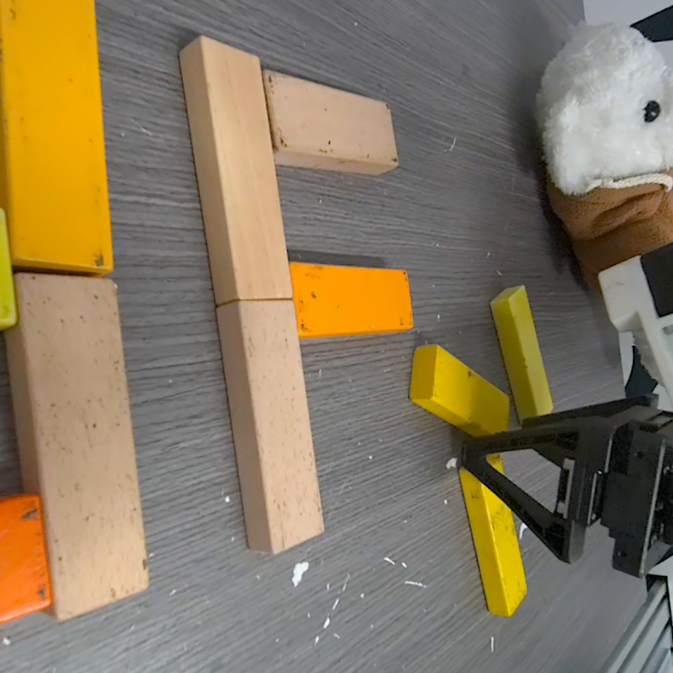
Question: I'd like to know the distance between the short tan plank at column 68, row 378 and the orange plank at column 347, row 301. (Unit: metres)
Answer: 0.137

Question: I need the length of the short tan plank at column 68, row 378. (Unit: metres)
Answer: 0.089

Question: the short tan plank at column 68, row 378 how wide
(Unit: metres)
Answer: 0.031

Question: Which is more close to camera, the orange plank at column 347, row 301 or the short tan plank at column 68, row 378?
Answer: short tan plank

